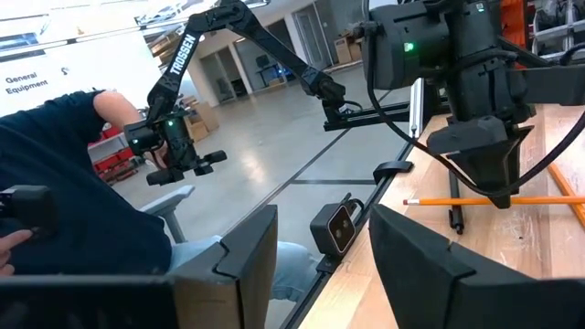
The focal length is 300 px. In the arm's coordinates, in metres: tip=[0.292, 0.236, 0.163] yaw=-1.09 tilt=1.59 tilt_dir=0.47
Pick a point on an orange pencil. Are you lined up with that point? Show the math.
Orange pencil: at (563, 185)
Going straight down, the gripper lands: below the picture
Offset right in the picture: about 0.233 m
Offset up in the picture: about 0.191 m
Picture right, in the arm's axes = (cos(yaw), sin(yaw)) = (cos(-1.09), sin(-1.09)) = (0.462, -0.887)
Picture up, in the arm's axes = (-sin(yaw), cos(yaw)) = (0.887, 0.462)
Move = offset right * picture right + offset up * picture up = 0.233 * (0.462, -0.887) + 0.191 * (0.887, 0.462) = (0.277, -0.118) m
Target = tip + move = (0.292, 0.236) + (0.277, -0.118) = (0.569, 0.118) m
Length of the move = sqrt(0.277^2 + (-0.118)^2) = 0.301 m
Lined up (within 0.02 m)? 0.301 >= 0.02, so no
